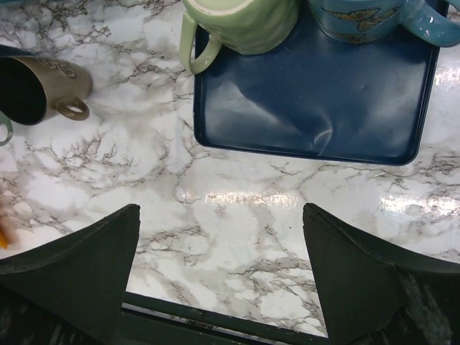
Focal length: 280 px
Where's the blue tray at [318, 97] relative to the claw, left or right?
right
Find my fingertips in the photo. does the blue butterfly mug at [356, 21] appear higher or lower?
higher
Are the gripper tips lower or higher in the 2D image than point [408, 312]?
higher
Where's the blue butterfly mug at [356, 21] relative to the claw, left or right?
right
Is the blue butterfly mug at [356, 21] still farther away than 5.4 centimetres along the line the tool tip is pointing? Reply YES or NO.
YES
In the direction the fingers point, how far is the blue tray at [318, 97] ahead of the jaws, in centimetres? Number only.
14.6
